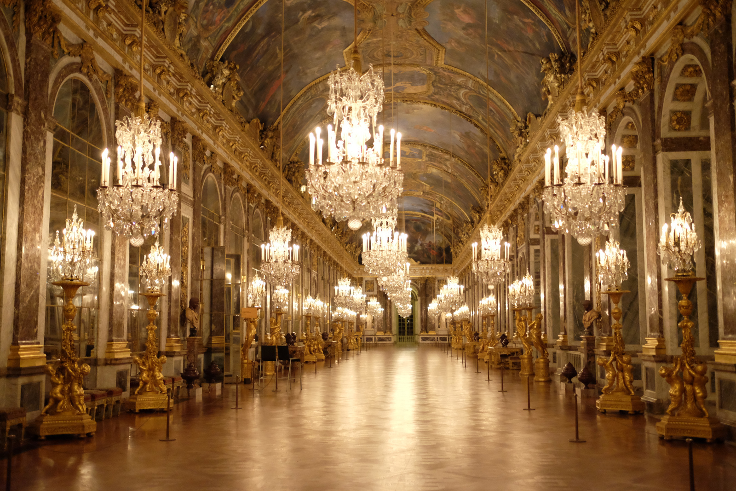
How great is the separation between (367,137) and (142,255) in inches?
258

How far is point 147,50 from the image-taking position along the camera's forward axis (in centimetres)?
1237

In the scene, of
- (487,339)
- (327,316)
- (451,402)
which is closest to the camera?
(451,402)

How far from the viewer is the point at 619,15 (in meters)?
11.3

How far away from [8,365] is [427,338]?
49180 millimetres

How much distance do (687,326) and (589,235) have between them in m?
1.66

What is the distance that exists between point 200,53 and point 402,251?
725 cm

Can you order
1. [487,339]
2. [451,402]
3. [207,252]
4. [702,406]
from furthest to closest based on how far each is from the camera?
[487,339] → [207,252] → [451,402] → [702,406]

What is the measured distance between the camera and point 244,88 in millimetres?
19156

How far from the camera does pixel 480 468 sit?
6648 millimetres

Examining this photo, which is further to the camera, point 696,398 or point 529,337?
point 529,337

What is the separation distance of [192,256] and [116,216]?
6.80 metres

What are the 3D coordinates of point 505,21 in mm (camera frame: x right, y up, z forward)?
(3748, 6115, 17547)

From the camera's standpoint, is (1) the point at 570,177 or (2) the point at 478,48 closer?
(1) the point at 570,177

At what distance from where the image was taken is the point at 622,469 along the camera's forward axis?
6570 mm

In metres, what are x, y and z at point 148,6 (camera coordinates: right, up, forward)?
(-4.18, 4.56, 12.27)

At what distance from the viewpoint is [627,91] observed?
12211 millimetres

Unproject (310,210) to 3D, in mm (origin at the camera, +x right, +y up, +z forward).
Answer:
(-2760, 1693, 30734)

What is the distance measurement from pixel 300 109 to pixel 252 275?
6351 mm

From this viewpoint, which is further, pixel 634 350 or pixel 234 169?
pixel 234 169

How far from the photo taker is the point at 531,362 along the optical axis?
739 inches

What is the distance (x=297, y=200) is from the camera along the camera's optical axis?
27.7 metres

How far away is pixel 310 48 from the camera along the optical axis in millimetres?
19609
